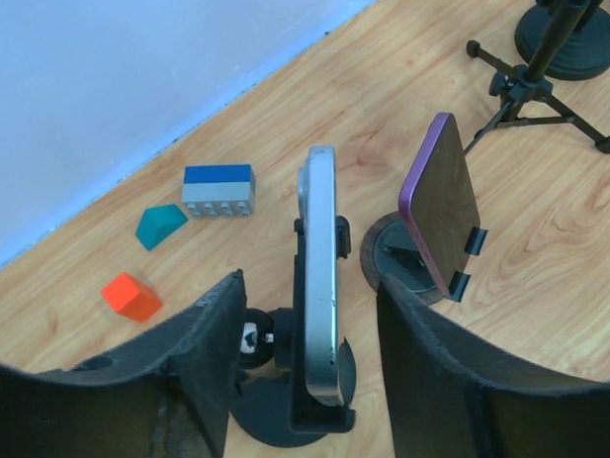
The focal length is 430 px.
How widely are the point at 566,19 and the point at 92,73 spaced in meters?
0.376

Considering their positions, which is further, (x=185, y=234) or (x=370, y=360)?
(x=185, y=234)

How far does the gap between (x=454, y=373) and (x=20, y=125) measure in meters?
0.392

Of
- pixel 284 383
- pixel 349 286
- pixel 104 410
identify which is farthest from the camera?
pixel 349 286

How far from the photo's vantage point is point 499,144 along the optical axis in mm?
439

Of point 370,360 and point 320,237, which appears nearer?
point 320,237

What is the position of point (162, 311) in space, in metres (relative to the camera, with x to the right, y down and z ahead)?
(-0.131, 0.076, 0.397)

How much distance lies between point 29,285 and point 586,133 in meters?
0.564

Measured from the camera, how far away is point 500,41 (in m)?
0.491

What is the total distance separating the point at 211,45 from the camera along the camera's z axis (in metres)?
0.424

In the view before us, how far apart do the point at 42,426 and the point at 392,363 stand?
0.100m

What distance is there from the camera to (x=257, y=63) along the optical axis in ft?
1.586

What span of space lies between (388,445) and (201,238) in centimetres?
24.9

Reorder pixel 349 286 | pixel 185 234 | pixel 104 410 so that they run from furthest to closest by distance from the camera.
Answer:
pixel 185 234
pixel 349 286
pixel 104 410

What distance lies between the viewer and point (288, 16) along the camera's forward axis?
0.464m

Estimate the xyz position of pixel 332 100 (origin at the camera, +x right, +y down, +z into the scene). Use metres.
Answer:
(0.031, -0.142, 0.474)

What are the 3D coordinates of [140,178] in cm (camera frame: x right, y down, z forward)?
(-17.2, -5.3, 45.3)

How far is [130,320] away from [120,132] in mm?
182

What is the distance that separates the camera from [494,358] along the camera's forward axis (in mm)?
80

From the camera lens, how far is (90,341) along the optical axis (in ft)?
1.281

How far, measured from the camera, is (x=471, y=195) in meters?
0.313

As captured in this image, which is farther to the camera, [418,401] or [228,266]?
[228,266]

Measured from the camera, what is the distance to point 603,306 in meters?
0.370
